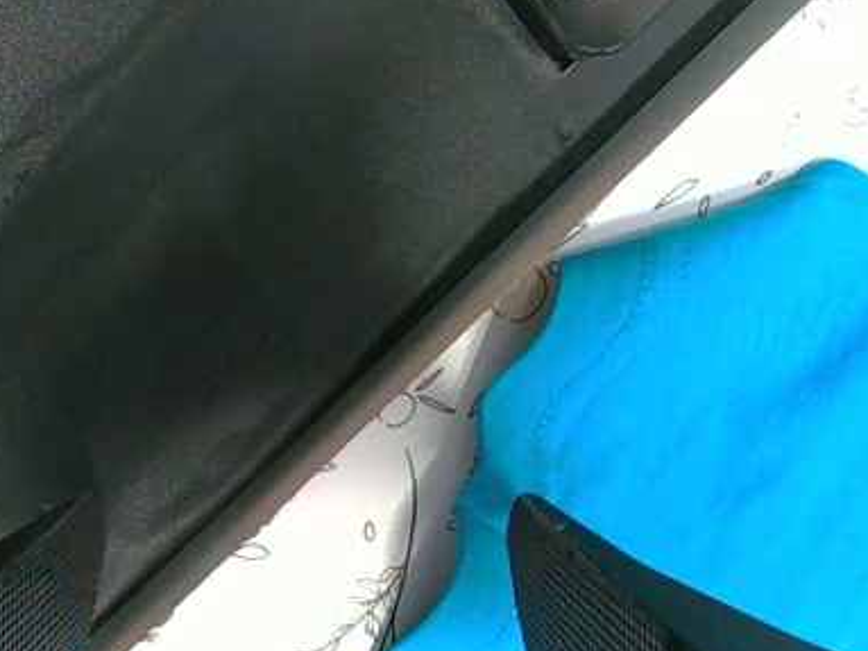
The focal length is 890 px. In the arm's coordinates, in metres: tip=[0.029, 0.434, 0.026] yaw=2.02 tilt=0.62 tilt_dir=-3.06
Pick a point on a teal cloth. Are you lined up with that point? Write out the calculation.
Teal cloth: at (776, 393)
Going straight down, the gripper lands at: (290, 490)
Error right in the image: about 0.094 m
Error up in the image: about 0.013 m
Image right, in the arm's axes = (cos(yaw), sin(yaw)) = (cos(2.02), sin(2.02)) = (-0.434, 0.901)
Image up, in the arm's axes = (-sin(yaw), cos(yaw)) = (-0.901, -0.434)
Move = error right * image right + error up * image up = 0.094 * (-0.434, 0.901) + 0.013 * (-0.901, -0.434) = (-0.053, 0.079) m
Target = tip + move = (0.029, 0.434) + (-0.053, 0.079) = (-0.024, 0.513) m
Length of the move = sqrt((-0.053)^2 + 0.079^2) = 0.095 m
Lined up (within 0.02 m)? 0.095 >= 0.02, so no
